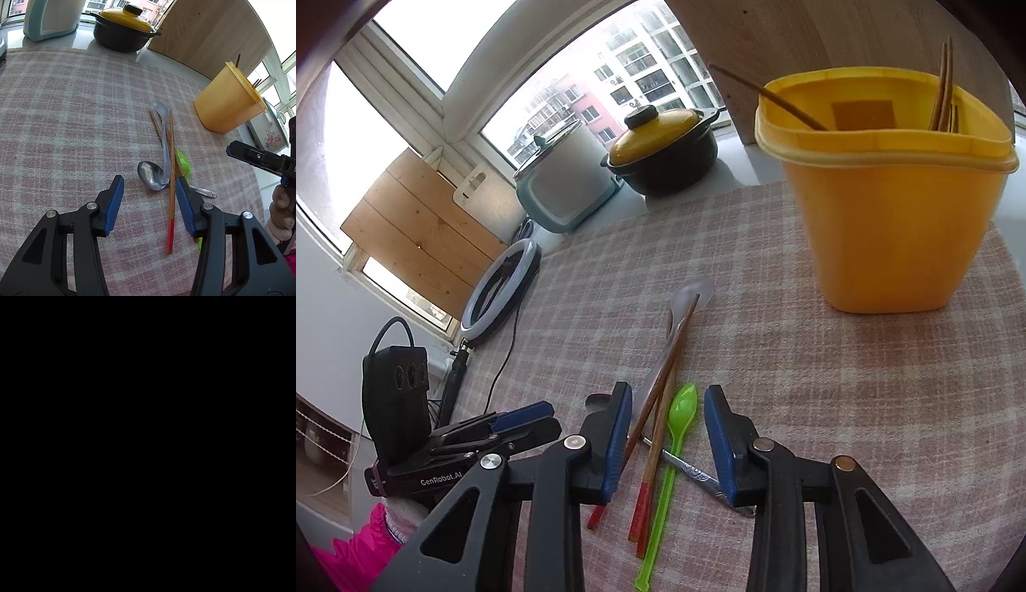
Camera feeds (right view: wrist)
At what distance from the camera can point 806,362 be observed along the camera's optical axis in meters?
0.174

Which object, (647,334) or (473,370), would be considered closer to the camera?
(647,334)

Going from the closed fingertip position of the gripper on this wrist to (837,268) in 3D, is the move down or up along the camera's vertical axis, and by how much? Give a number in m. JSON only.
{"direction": "up", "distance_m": 0.064}

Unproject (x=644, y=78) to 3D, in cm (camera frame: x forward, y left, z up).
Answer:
(39.8, 3.7, 46.3)

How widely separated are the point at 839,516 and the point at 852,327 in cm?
15.5

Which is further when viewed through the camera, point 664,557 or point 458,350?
point 458,350

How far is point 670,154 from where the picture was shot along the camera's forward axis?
1.007 ft

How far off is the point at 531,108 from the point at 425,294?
1.638 ft

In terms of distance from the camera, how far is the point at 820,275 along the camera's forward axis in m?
0.168

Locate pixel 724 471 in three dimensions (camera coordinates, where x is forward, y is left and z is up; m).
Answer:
(0.076, -0.019, -0.048)

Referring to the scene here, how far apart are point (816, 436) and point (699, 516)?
0.308 feet

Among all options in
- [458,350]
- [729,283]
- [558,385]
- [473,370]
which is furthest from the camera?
[458,350]

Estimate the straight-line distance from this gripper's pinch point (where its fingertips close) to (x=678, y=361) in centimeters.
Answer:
9.9

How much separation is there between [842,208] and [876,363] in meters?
0.112

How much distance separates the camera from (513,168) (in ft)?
2.064

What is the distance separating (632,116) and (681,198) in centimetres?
13.9

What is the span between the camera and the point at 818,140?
0.074 metres

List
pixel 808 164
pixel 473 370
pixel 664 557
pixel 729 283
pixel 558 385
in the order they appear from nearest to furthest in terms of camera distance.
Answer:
pixel 808 164, pixel 664 557, pixel 729 283, pixel 558 385, pixel 473 370

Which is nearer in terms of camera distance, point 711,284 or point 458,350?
point 711,284

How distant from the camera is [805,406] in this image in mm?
159

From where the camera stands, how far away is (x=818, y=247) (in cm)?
13.8

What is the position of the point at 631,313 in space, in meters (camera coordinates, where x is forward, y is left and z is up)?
(0.286, 0.033, 0.003)

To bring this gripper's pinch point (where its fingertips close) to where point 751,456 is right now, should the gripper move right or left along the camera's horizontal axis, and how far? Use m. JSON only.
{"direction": "right", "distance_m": 0.025}

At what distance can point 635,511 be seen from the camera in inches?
6.67

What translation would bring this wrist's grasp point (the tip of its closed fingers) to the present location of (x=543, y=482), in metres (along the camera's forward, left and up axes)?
(-0.071, 0.032, -0.006)

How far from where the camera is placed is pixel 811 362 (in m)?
0.172

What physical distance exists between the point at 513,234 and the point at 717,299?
2.183 feet
